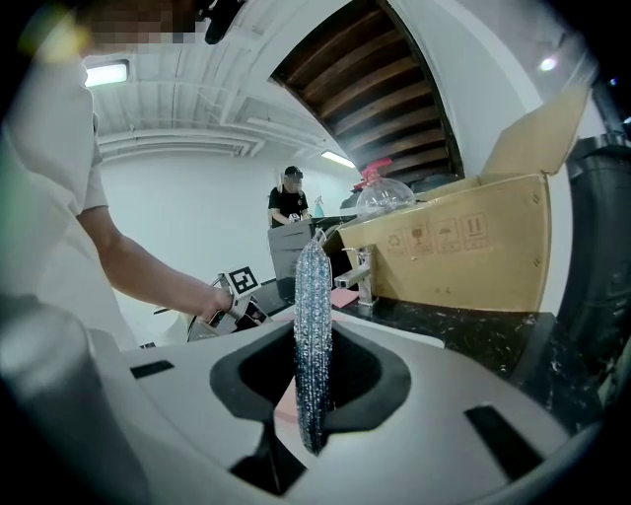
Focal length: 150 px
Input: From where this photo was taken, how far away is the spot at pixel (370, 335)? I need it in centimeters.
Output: 7.6 cm
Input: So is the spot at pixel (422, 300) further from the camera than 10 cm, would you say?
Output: Yes
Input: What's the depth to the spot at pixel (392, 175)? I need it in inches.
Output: 77.5 in
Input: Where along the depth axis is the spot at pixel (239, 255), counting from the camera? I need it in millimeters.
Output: 2053 mm
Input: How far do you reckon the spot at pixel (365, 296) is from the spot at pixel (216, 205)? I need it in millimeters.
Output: 2280 mm
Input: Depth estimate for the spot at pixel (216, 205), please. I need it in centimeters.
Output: 187.1 cm
